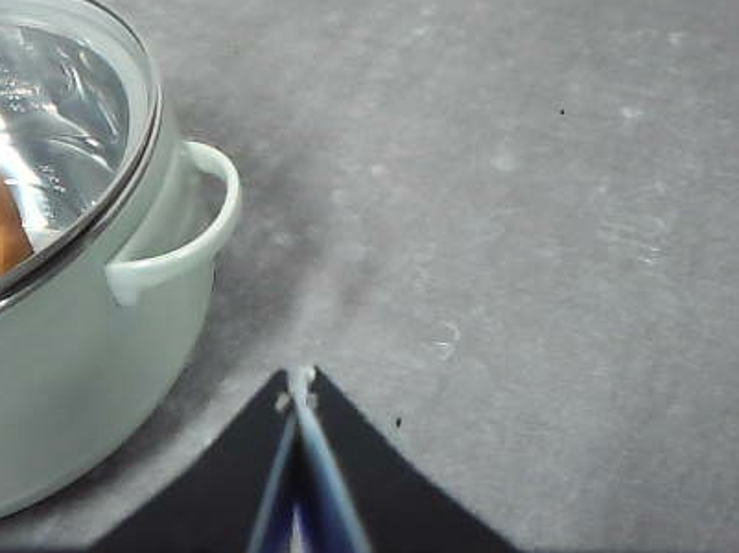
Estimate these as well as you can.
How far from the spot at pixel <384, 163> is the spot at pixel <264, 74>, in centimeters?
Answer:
11.9
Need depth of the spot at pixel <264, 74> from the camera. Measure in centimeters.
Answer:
55.2
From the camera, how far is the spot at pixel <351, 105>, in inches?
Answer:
20.8
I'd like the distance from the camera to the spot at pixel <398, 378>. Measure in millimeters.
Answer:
404
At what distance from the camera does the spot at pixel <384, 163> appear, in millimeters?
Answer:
496
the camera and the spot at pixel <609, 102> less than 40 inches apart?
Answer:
Yes.
